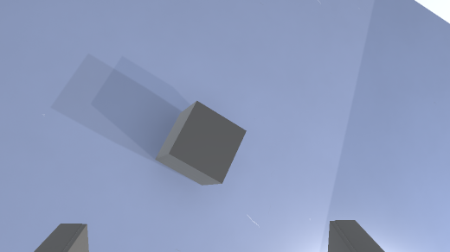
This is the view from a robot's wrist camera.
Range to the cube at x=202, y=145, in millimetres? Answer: Maybe 283 millimetres.
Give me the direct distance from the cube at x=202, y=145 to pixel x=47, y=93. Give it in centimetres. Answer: 13 centimetres
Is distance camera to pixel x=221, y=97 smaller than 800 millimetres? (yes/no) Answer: Yes.
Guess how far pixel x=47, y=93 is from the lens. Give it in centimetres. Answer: The depth is 29 centimetres.
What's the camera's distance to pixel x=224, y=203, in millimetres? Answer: About 332 millimetres.
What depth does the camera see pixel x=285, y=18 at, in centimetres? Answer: About 40 centimetres from the camera.
